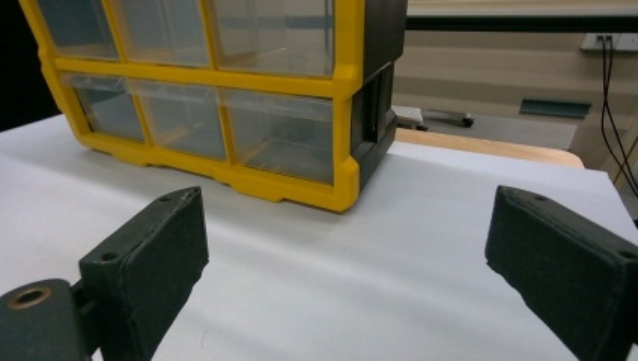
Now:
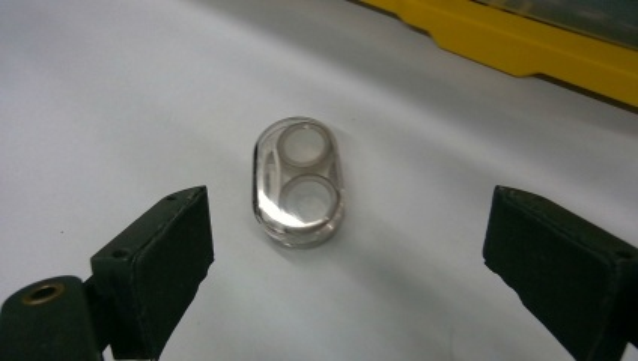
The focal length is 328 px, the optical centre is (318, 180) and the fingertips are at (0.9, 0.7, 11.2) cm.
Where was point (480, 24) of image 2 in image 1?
[250, 177]
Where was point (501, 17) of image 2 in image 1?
[264, 174]
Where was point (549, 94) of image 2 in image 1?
[291, 208]
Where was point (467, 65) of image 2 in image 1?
[251, 199]
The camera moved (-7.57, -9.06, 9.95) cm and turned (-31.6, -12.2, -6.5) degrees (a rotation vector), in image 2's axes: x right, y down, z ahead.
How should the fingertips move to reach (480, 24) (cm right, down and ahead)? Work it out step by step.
In image 1: (250, 177)
Lens distortion: small
Without the rotation = (250, 177) rotated by (31.6, 12.2, 6.5) degrees = (329, -29)
Disparity in x = 329 - 480 = -151 px
Pixels from centre = 329 - 318 = 11 px
Depth = (focal length * move right - pixels from centre * move ahead) / disparity = (328 * (-7.57) - 11 * 9.95) / (-151) = (-2482.96 - 109.45) / (-151) = -2592.41 / (-151) = 17.2 cm
Right of the camera = (x - centre x) * depth / focal length = (480 - 318) * 17.2 / 328 = 8.5 cm
Down from the camera = (y - centre y) * depth / focal length = (24 - 180) * 17.2 / 328 = -8.2 cm
Offset = (right, down, depth) - fingertips = (8.5, -8.2, 17.2) - (0.9, 0.7, 11.2) = (7.6, -8.9, 6.0) cm
Would closing now pinch that exact spot? no
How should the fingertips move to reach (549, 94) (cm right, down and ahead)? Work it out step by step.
In image 1: (291, 208)
Lens distortion: small
Without the rotation = (291, 208) rotated by (31.6, 12.2, 6.5) degrees = (372, 15)
Disparity in x = 372 - 549 = -177 px
Pixels from centre = 372 - 318 = 54 px
Depth = (focal length * move right - pixels from centre * move ahead) / disparity = (328 * (-7.57) - 54 * 9.95) / (-177) = (-2482.96 - 537.3) / (-177) = -3020.26 / (-177) = 17.1 cm
Right of the camera: about 12.2 cm
Down from the camera: about -4.5 cm
Offset = (right, down, depth) - fingertips = (12.2, -4.5, 17.1) - (0.9, 0.7, 11.2) = (11.3, -5.2, 5.9) cm
Would closing now pinch that exact spot? no
